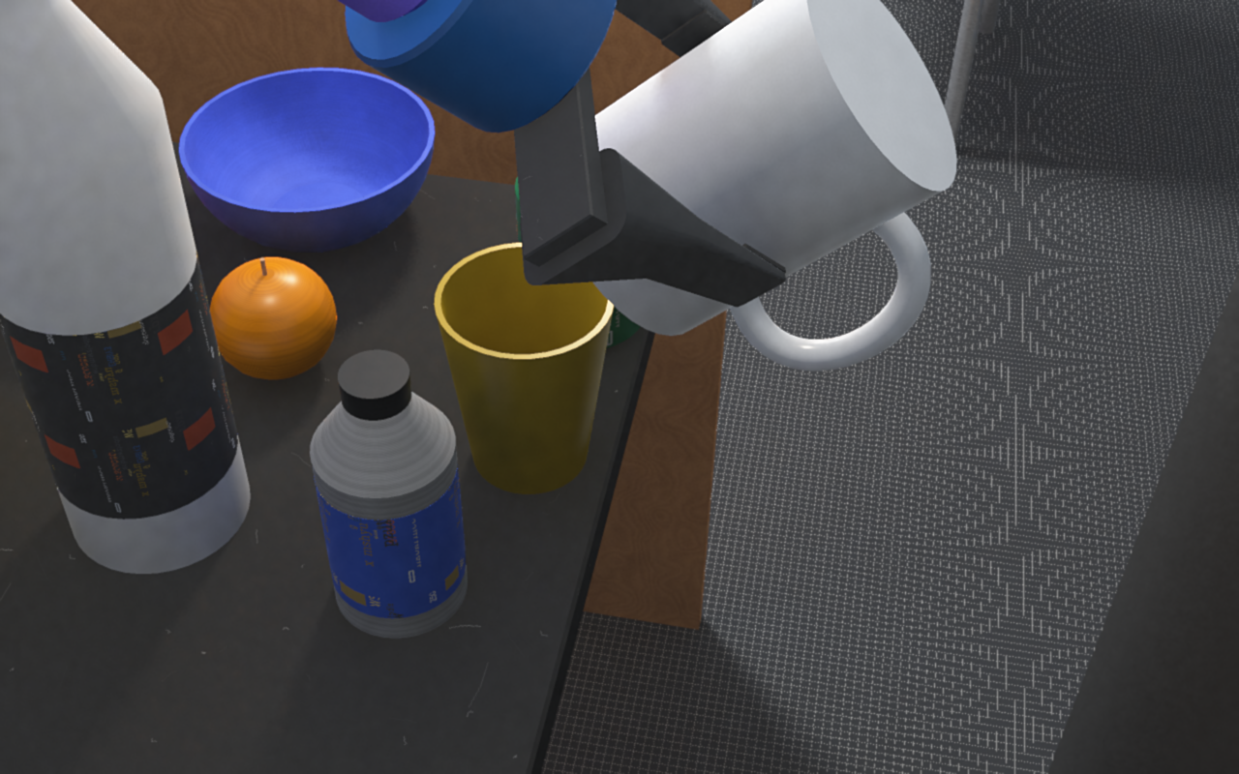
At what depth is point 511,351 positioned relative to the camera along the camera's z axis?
79.5 cm

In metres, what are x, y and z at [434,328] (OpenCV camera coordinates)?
(-0.106, -0.034, 0.873)

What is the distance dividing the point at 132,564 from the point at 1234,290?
25.86 inches

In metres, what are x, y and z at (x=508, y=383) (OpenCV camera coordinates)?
(-0.052, -0.002, 0.713)

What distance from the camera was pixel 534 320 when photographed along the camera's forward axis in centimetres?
78.5

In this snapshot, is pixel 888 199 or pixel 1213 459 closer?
pixel 888 199

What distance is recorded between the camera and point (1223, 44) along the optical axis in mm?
2604

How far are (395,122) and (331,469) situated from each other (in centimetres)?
36.7

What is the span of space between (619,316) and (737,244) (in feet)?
1.441

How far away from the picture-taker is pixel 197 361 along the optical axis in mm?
682

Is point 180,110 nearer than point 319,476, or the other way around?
point 319,476

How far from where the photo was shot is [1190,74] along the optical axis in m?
2.531

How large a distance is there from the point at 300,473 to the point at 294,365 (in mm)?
62

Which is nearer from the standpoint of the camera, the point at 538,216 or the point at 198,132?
the point at 538,216

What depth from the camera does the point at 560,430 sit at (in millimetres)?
747

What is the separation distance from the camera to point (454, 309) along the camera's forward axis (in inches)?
29.56

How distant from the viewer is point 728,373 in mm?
1989
